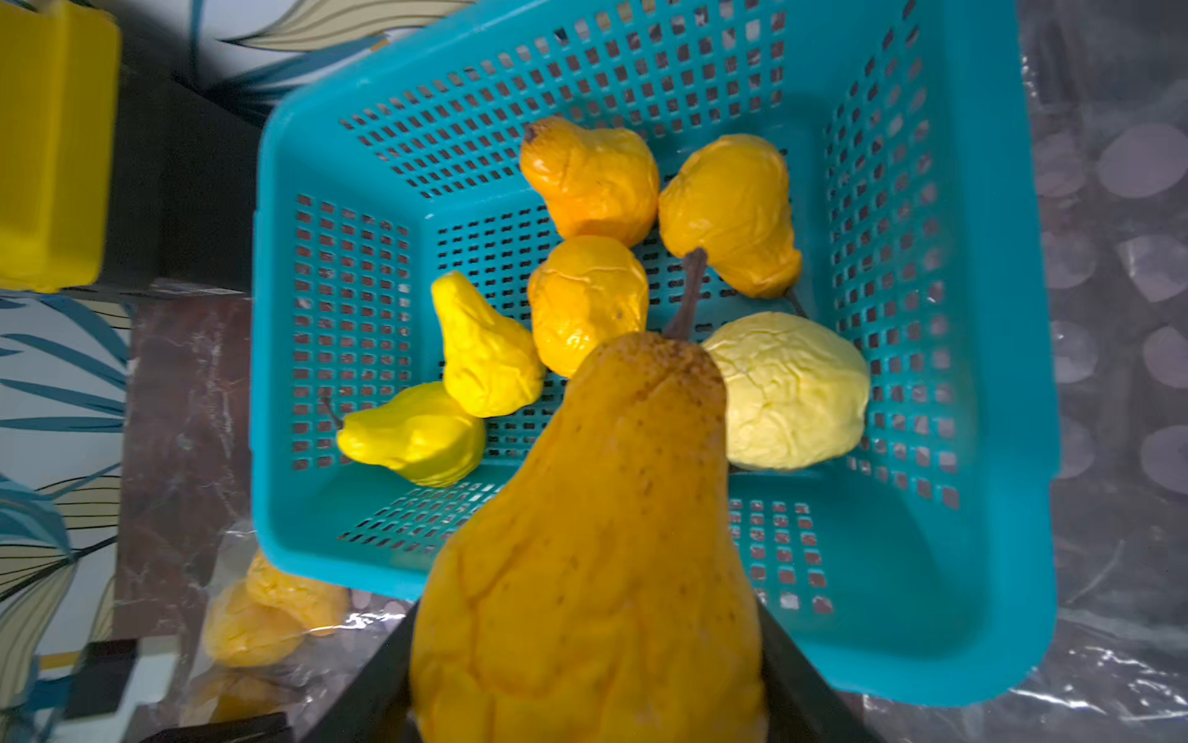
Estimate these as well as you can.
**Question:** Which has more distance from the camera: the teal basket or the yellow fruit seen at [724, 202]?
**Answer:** The yellow fruit.

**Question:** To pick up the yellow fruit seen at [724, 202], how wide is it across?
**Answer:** 60 millimeters.

